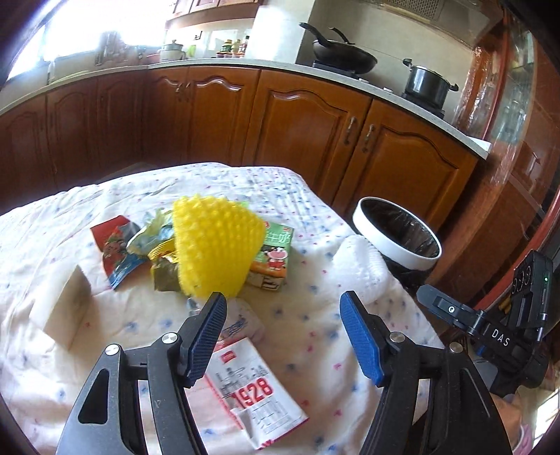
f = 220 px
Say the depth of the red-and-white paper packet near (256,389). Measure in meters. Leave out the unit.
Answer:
0.147
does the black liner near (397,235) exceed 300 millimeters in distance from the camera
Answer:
yes
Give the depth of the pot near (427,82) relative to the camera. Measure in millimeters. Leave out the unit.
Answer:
658
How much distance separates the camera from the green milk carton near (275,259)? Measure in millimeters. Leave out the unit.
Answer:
251
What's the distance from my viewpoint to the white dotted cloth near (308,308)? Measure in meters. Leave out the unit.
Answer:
0.229
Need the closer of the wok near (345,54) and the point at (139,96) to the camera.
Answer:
wok near (345,54)
